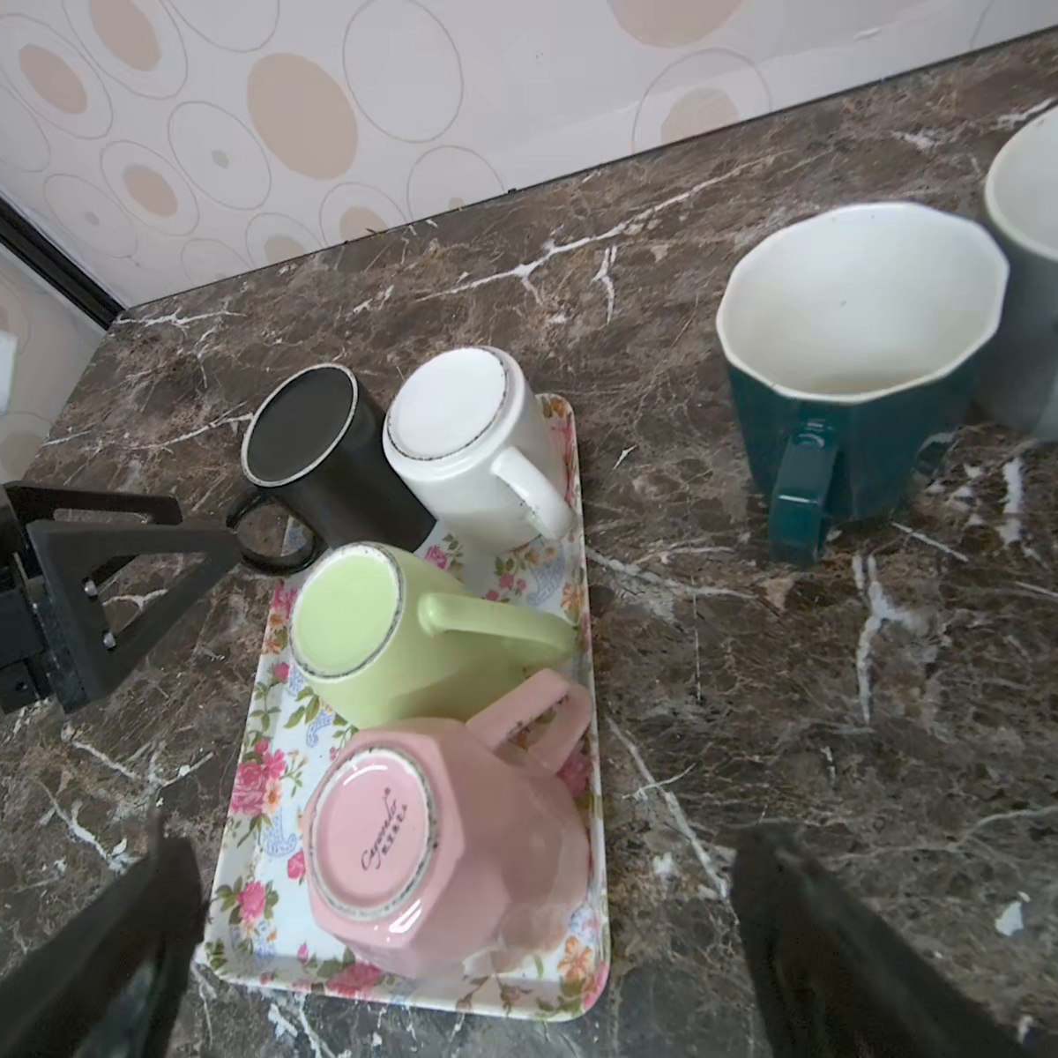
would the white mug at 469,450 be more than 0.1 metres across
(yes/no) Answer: No
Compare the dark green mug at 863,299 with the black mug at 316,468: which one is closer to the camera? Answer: The dark green mug
